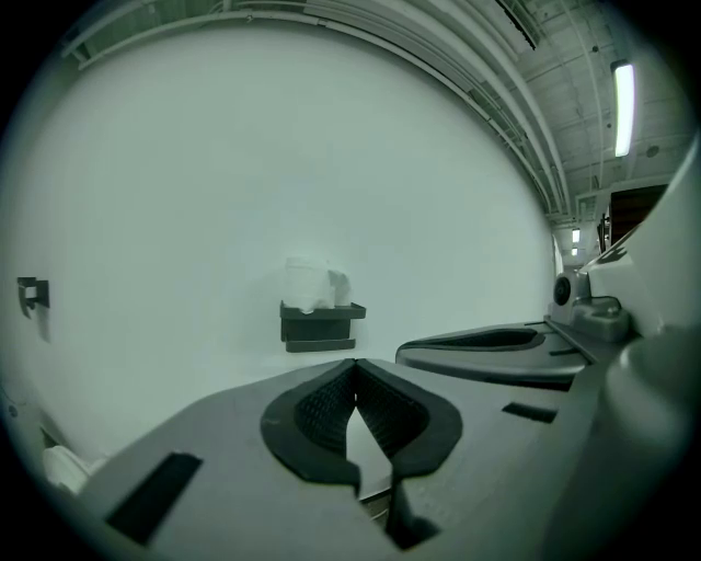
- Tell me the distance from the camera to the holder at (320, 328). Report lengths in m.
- 0.384 m.
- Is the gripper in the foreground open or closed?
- The tips of the gripper appear to be touching, so it is closed.
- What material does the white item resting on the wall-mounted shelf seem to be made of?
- It seems to be made of paper or a similar soft sheet material.
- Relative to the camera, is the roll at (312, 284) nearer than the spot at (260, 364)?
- Yes.
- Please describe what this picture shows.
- The picture is a fisheye view past a grey and black robotic gripper toward a plain white wall bearing a small dark shelf with a white item on it, with pipes and a lit fixture overhead.
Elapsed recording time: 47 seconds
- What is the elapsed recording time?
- 47 seconds
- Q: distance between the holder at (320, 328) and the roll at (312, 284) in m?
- 0.147 m.
